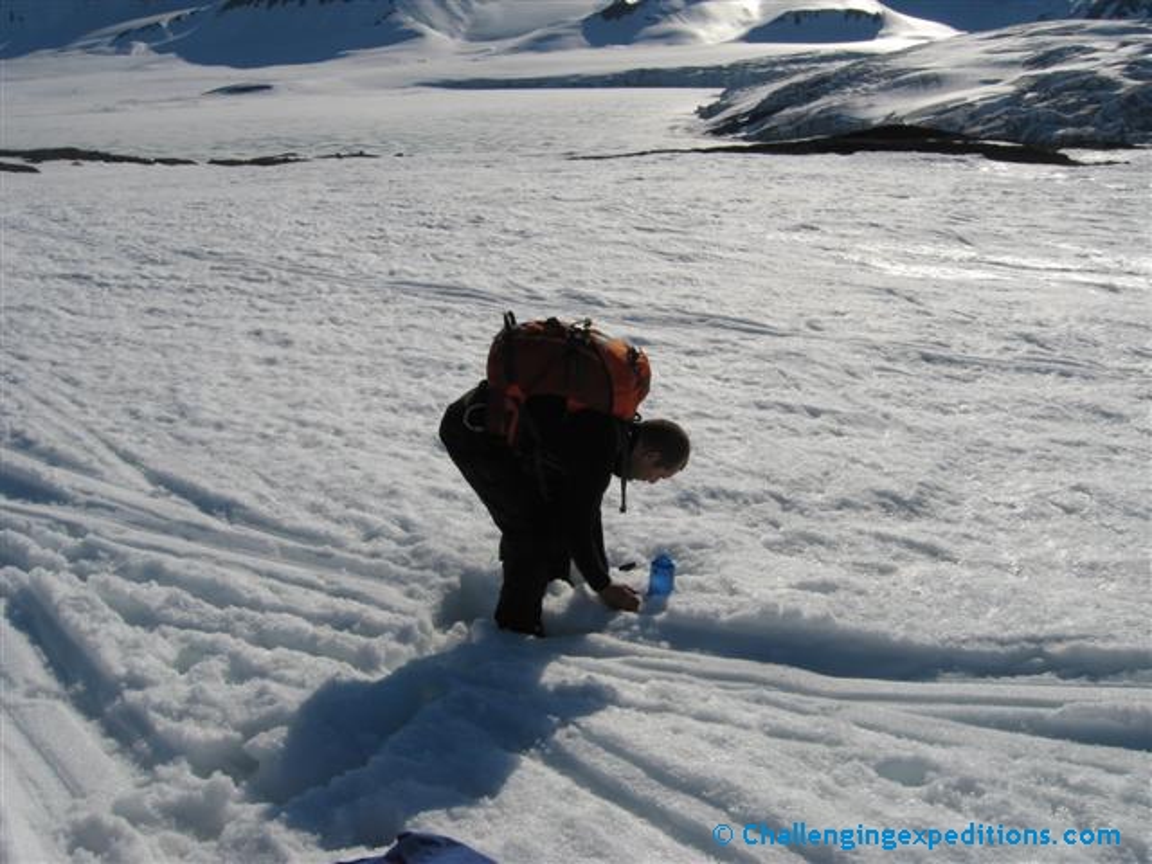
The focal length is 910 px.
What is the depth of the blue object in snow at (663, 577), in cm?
347.1
